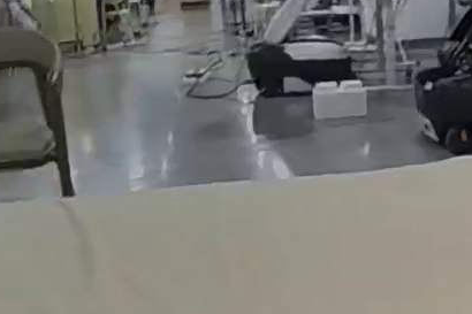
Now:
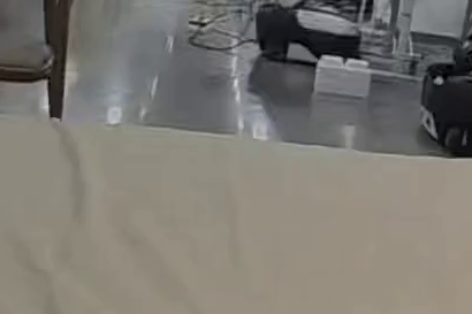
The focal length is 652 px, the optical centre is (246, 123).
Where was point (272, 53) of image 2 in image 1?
[269, 90]
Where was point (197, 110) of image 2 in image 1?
[205, 161]
